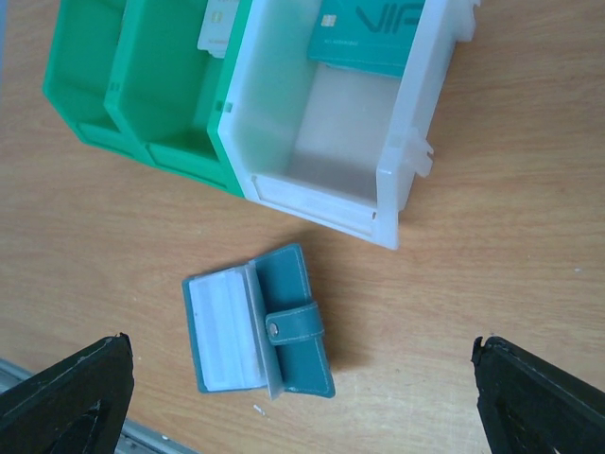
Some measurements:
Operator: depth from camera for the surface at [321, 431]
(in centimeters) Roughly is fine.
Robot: 28 centimeters
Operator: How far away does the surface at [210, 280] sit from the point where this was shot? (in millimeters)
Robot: 317 millimeters
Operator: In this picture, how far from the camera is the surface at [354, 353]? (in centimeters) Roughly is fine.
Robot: 27 centimeters
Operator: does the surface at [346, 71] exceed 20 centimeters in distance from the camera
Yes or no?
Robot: yes
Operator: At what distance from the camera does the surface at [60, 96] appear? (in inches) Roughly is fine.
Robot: 14 inches
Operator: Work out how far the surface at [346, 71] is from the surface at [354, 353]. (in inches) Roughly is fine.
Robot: 8 inches
